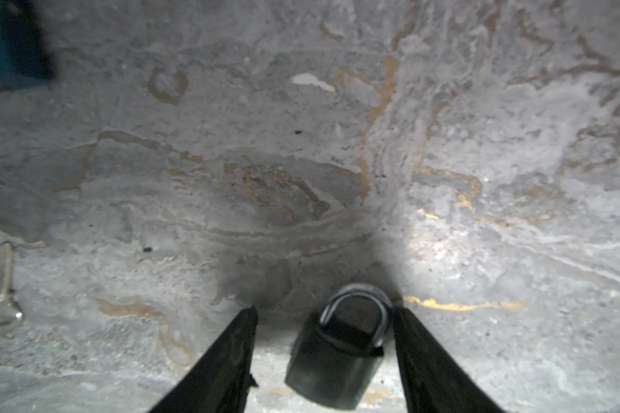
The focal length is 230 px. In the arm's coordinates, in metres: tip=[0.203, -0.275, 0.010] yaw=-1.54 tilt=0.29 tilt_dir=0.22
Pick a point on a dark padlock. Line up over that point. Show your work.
Dark padlock: pixel (336, 360)
Spot straight below the gripper: (323, 327)
Offset right in the picture ≈ 0.006 m
Offset up in the picture ≈ -0.007 m
Picture right, in the arm's axes = (cos(yaw), sin(yaw)) = (cos(-1.54), sin(-1.54)) = (0.031, -1.000)
Picture up, in the arm's axes = (-sin(yaw), cos(yaw)) = (1.000, 0.031)
Move = offset right × picture right + offset up × picture up = 0.006 × (0.031, -1.000) + (-0.007) × (1.000, 0.031) = (-0.007, -0.006) m
New position = tip + move = (0.203, -0.275) + (-0.007, -0.006) = (0.196, -0.281) m
Length of the move = √((-0.007)² + (-0.006)²) = 0.009 m
Lined up already (within 0.02 m)? 0.009 < 0.02, so yes
